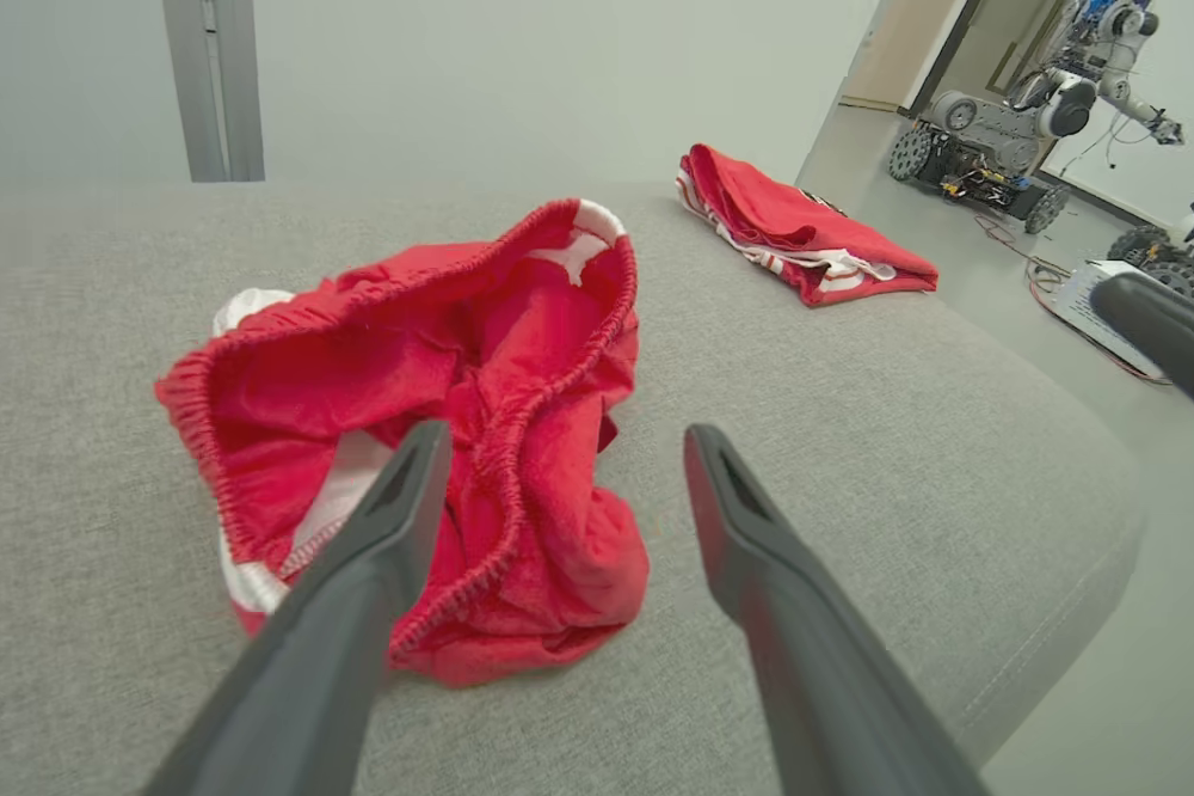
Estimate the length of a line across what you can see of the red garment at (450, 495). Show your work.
Actual size ≈ 13.5 cm
Edges: (376, 264), (507, 673)
Apparent size = √((507 - 376)² + (673 - 264)²) = 429 px
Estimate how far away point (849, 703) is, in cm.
6.0
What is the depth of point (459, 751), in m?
0.170
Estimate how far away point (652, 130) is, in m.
0.895
